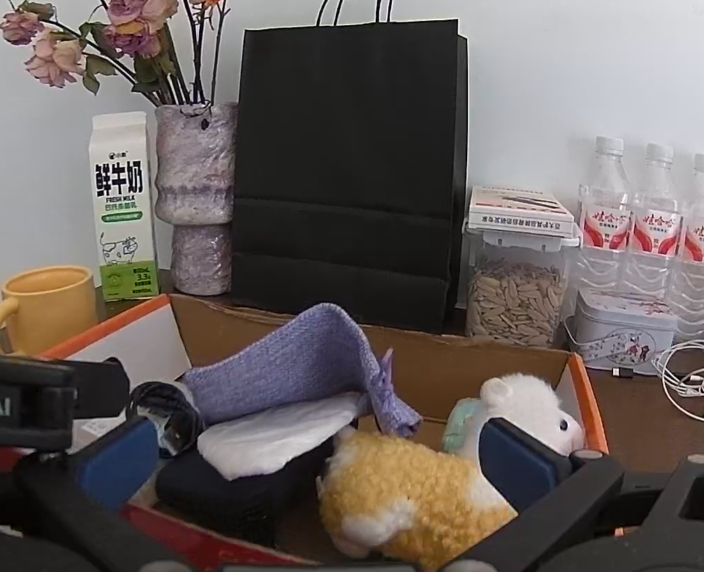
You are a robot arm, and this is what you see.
Input: Is it the cloth at pixel (299, 362) or the plush toy at pixel (411, 494) that's closer to the camera? Reply in plain English.
Output: The plush toy is nearer.
Input: What's the distance from my viewpoint to pixel (665, 167)? Reply in plain English.
Output: Maybe 49.7 centimetres.
Input: Answer this for the image: pixel (330, 256) closer to the camera than pixel (307, 313)?
Output: Nope
